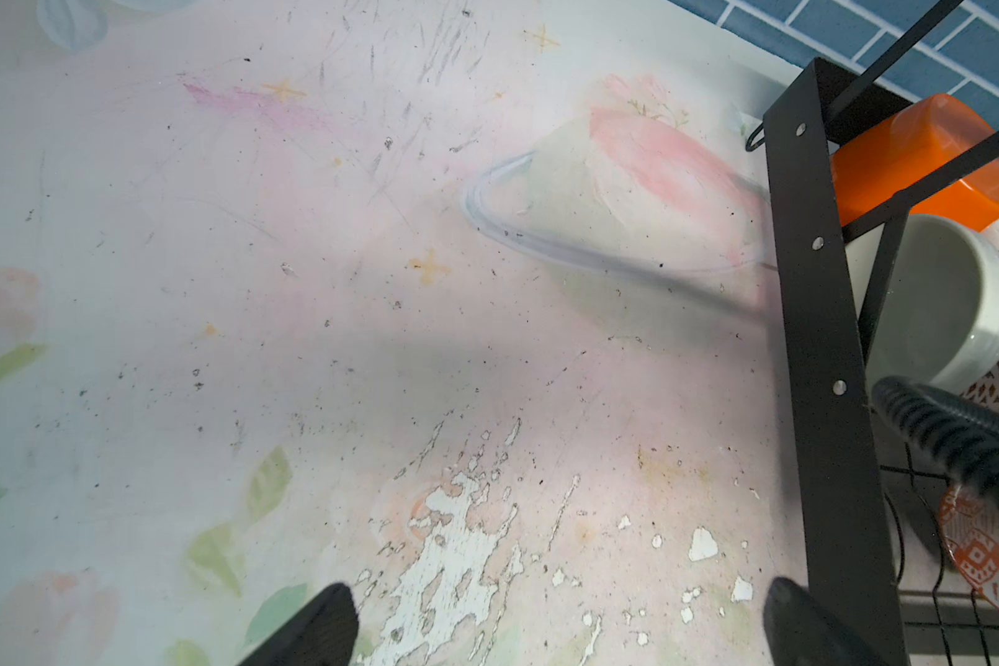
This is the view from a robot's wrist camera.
What's the gripper-frame vertical offset between the gripper's line and the white bowl @ [950, 308]? Roughly is fine.
Up 5 millimetres
How much lateral travel brings the tool tip in line with the dish rack @ [851, 460]? Roughly is fine.
Right 164 millimetres
Does reaching the white bowl @ [950, 308] mean moving the hand left or right?
Right
What's the forward offset of the white bowl @ [950, 308] from the fingertips along the tool axis? Roughly is fine.
148 millimetres
How far from the camera would you say the dish rack @ [851, 460] is? Roughly is fine.
234 millimetres
